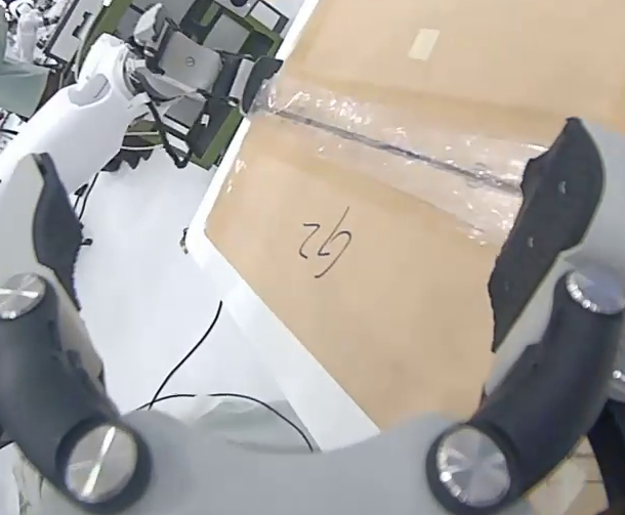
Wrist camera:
Operator: how far away is pixel [155, 221] from the camera in this shot
Robot: Somewhere near 249.9 centimetres.
Operator: Determine whether pixel [554, 243] is positioned at a distance of less than 4.3 centimetres from the camera. True or false?
Robot: false
Operator: Estimate how far pixel [278, 217] lies from pixel [389, 111] in the physical scene.
Robot: 11.2 centimetres
Operator: How far is pixel [281, 187] to pixel [554, 243]?
Robot: roughly 28.2 centimetres
